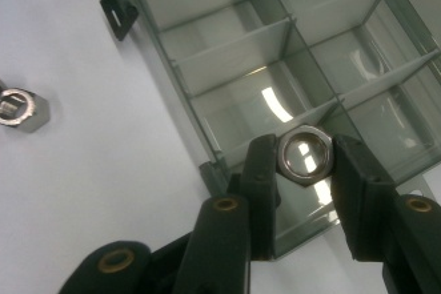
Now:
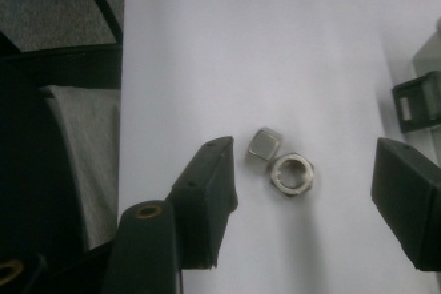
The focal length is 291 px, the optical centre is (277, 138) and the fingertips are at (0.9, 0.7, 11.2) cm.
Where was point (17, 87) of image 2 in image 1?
out of view
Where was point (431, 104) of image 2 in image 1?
[119, 0]
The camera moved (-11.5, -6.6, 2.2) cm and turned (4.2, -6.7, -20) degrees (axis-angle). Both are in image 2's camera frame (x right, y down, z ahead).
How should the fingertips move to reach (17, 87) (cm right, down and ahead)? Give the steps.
Same point in image 1: out of view, so can't triangulate
Depth ≈ 20.7 cm
Right of the camera ≈ -18.7 cm
Down from the camera ≈ -3.7 cm
From the fingertips = (right, down, depth) - fingertips = (-18.7, -3.7, 20.7) - (0.9, 0.7, 11.2) = (-19.6, -4.4, 9.5) cm
Between the fingers? no
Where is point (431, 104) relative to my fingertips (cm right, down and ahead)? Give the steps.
Same point in image 1: (119, 0)
Lens distortion: small
Corrected for the turn = (119, 0) rotated by (-4.2, 6.7, 20) degrees = (212, -6)
Disparity in x = 212 - 431 = -219 px
Pixels from centre = 212 - 277 = -65 px
Depth = (focal length · move right - pixels from centre · move ahead) / disparity = (291 · (-11.5) - (-65) · 2.2) / (-219) = (-3346.5 - (-143)) / (-219) = -3203.5 / (-219) = 14.6 cm
Right of the camera = (x - centre x) · depth / focal length = (431 - 277) · 14.6 / 291 = 7.7 cm
Down from the camera = (y - centre y) · depth / focal length = (104 - 138) · 14.6 / 291 = -1.7 cm
From the fingertips = (right, down, depth) - fingertips = (7.7, -1.7, 14.6) - (0.9, 0.7, 11.2) = (6.8, -2.4, 3.4) cm
Between the fingers? no
